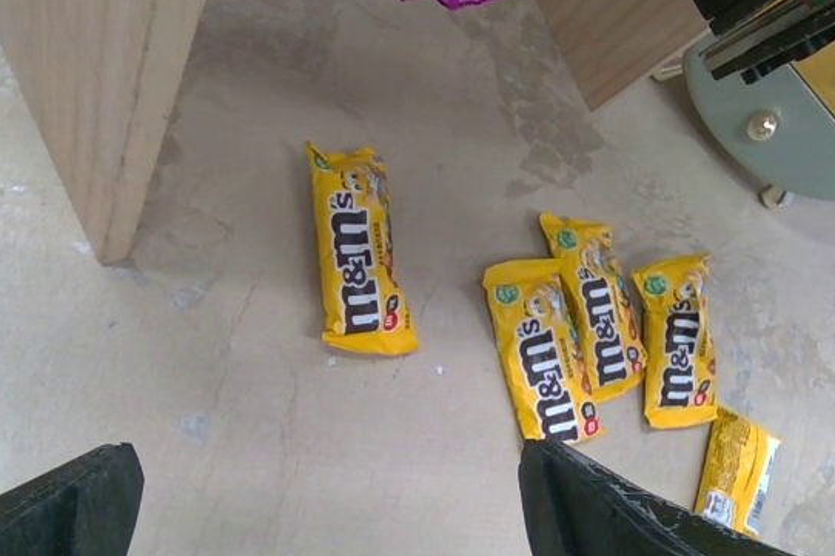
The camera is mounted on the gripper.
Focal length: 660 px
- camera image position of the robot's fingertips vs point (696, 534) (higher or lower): higher
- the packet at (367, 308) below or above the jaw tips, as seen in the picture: above
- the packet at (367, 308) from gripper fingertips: 8.9 inches
